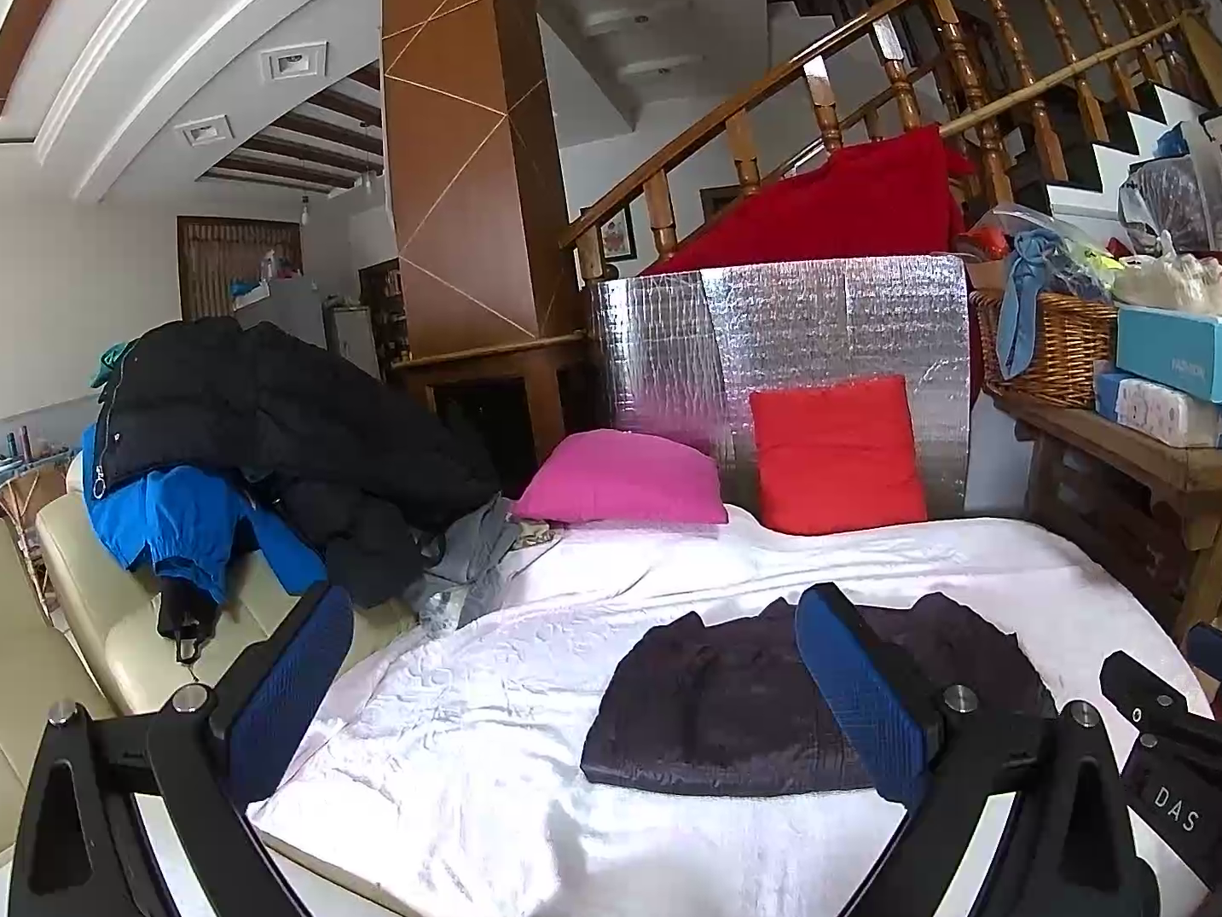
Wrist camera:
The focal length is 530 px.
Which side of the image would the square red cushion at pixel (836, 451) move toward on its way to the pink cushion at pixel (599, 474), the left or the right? left
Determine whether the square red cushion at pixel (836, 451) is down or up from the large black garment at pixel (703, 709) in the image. up
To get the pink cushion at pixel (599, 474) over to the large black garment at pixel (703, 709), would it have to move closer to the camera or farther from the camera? closer
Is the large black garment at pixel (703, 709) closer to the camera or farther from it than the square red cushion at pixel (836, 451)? closer
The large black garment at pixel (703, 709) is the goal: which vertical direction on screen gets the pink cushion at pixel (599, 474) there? down
